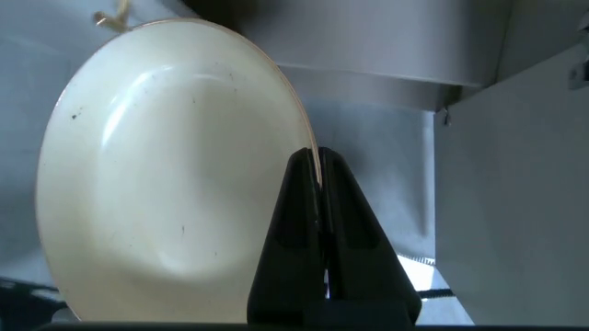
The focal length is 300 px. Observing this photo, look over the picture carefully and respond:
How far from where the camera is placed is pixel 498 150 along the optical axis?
16.46 inches

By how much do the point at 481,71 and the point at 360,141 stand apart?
1.538 feet

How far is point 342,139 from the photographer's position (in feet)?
3.055

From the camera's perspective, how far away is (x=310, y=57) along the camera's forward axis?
510mm

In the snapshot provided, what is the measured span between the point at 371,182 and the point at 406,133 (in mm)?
177

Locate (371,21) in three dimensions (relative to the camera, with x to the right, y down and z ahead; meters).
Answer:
(0.127, -0.231, 0.487)

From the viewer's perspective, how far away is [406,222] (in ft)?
2.961

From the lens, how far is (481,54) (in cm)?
46.3

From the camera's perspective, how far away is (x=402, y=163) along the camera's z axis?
896 mm

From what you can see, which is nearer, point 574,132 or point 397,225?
point 574,132

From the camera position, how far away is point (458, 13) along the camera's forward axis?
0.465 m

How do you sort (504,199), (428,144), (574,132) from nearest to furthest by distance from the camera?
(574,132) < (504,199) < (428,144)

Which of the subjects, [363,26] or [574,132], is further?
[363,26]

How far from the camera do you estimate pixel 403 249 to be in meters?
0.909

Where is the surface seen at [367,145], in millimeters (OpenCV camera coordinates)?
(227, -56, 916)

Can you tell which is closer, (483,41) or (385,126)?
(483,41)

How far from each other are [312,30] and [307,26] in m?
0.011

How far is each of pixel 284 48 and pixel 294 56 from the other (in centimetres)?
2.3

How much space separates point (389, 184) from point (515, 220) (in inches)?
21.30

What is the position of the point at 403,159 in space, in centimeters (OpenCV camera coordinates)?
(32.8, -1.4, 89.6)

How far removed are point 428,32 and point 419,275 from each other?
0.715m

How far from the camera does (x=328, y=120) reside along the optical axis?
93.7cm

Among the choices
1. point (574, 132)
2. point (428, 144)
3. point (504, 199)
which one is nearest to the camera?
point (574, 132)
